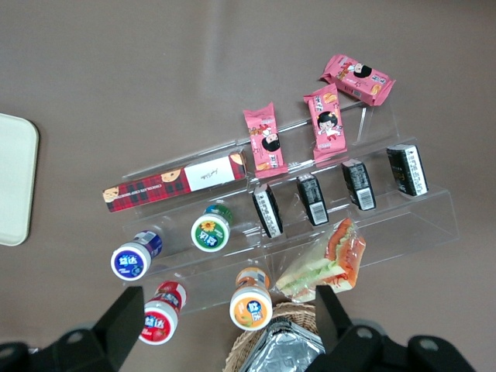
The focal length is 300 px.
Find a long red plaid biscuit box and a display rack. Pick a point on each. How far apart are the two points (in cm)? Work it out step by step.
Long red plaid biscuit box: pixel (225, 168), depth ~ 47.4 cm
Display rack: pixel (405, 224), depth ~ 59.2 cm
Difference in the image plane ~ 36.5 cm
Depth difference = 59.2 - 47.4 = 11.8 cm
Total distance = sqrt(difference in the image plane**2 + depth difference**2) = sqrt(36.5**2 + 11.8**2) = 38.4 cm
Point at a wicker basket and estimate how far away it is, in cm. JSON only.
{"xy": [300, 314], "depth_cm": 57.7}
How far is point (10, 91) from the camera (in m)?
0.58
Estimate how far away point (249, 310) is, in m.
0.38
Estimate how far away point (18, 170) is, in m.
0.60
